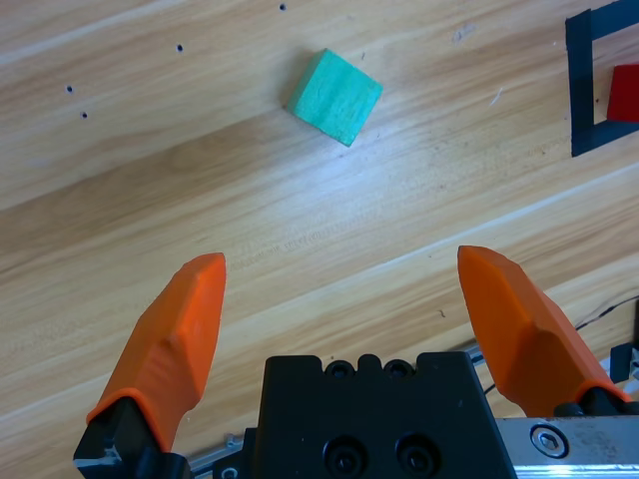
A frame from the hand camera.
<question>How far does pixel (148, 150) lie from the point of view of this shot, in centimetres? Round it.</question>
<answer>25 cm</answer>
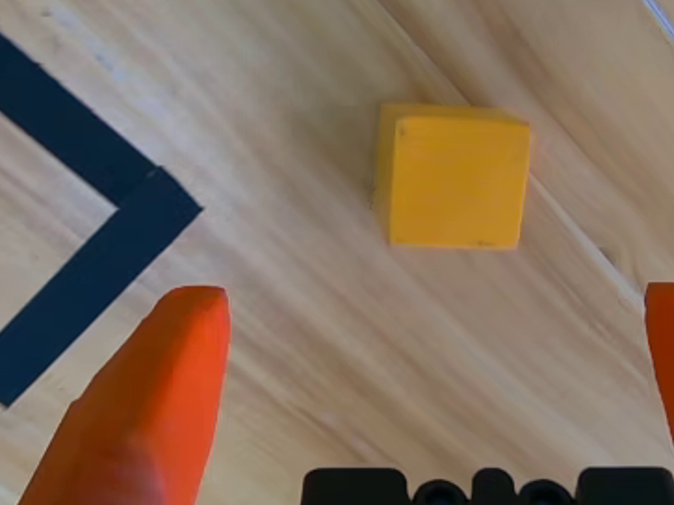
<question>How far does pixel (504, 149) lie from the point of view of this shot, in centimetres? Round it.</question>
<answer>21 cm</answer>
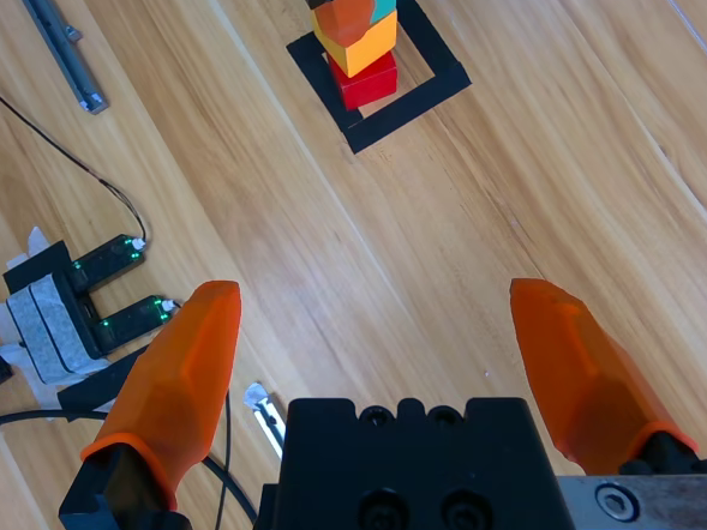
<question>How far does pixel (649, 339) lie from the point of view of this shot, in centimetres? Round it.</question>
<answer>33 cm</answer>
